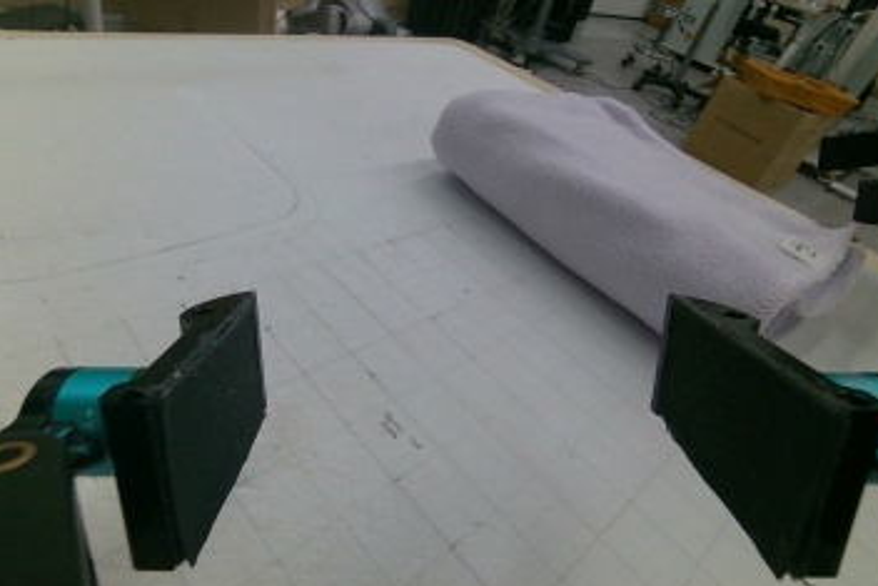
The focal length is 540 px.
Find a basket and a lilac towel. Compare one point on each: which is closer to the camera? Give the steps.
Basket: at (794, 88), depth ≈ 224.0 cm
Lilac towel: at (649, 223), depth ≈ 22.7 cm
Compare the depths: 22.7 < 224.0
Closer to the camera: lilac towel
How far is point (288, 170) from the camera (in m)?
0.280
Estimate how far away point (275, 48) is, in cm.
42.2
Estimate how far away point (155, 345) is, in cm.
17.3
